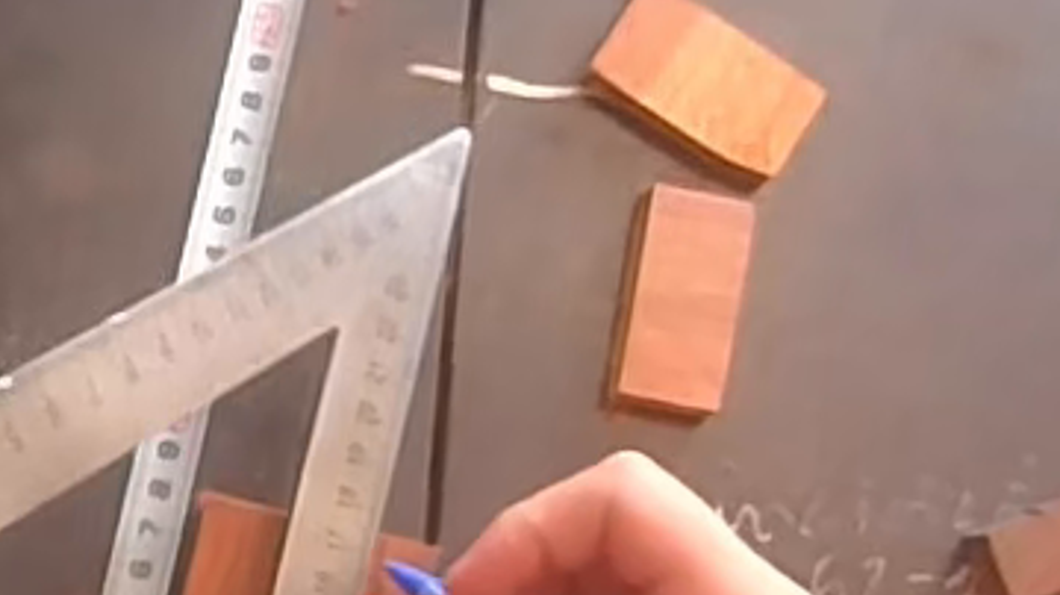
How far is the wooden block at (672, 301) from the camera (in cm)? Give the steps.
Opposite edges: (697, 188), (660, 416)
Real size ≈ 5.7 cm
Apparent size = √((697 - 660)² + (416 - 188)²) = 231 px
Focal length ≈ 1650 px
Depth = focal length × real size / apparent size = 1650 × 5.7 / 231 = 40.7 cm
